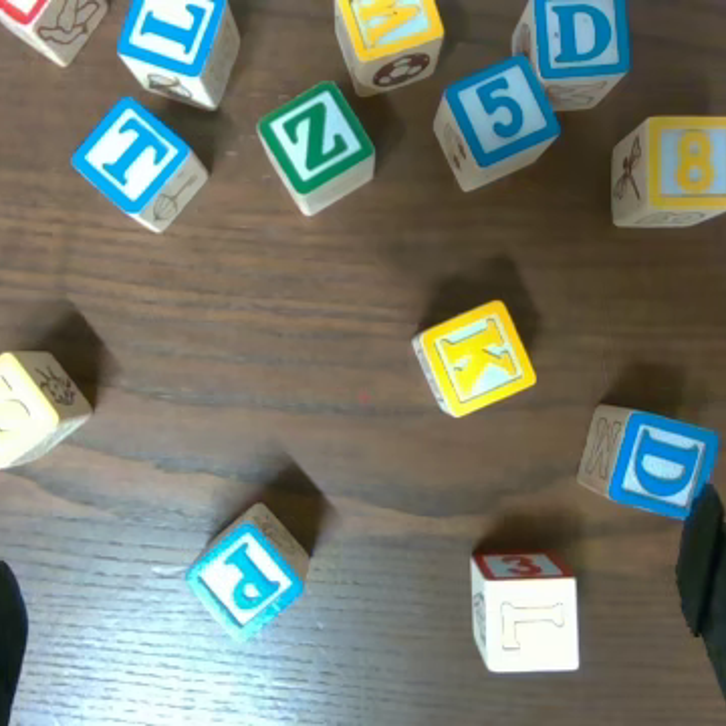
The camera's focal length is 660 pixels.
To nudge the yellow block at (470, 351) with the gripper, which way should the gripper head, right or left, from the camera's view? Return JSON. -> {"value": "right"}
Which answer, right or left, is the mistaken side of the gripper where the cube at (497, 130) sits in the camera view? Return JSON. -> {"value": "left"}
